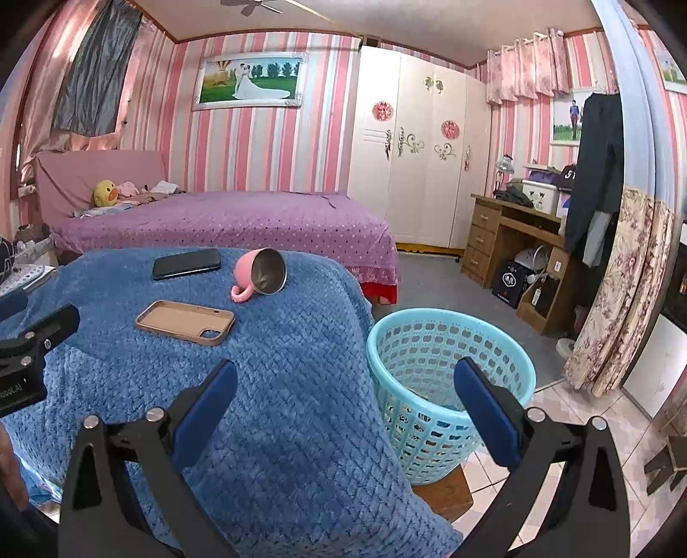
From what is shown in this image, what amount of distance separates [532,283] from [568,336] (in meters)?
0.46

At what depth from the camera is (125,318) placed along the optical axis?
29.8cm

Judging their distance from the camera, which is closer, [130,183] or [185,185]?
[130,183]

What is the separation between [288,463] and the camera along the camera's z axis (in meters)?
0.17

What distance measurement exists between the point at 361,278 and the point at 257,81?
272.6 centimetres

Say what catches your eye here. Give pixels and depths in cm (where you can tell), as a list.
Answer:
- light blue plastic basket [447,377]: 45.5 cm
- pink mug [259,275]
- tan phone case [186,322]: 32.4 cm
- blue-blanketed table [279,386]: 24.6 cm
- black phone [186,262]: 47.7 cm
- floral curtain [623,292]

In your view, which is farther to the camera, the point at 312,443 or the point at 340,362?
the point at 340,362

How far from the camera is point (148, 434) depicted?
0.163 ft

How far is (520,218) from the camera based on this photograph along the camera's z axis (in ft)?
5.34

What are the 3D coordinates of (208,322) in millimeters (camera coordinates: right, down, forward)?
(-190, 58, 333)

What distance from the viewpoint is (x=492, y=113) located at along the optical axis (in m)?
2.24

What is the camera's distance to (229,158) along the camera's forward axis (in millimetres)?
2618

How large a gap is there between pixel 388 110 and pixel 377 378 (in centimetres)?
258.5

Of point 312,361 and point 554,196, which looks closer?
point 312,361

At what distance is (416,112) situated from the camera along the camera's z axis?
85.65 inches

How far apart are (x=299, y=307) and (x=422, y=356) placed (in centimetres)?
24.2

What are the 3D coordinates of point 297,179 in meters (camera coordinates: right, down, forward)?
(-0.542, -1.177, 2.850)

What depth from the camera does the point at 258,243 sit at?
3.600ft
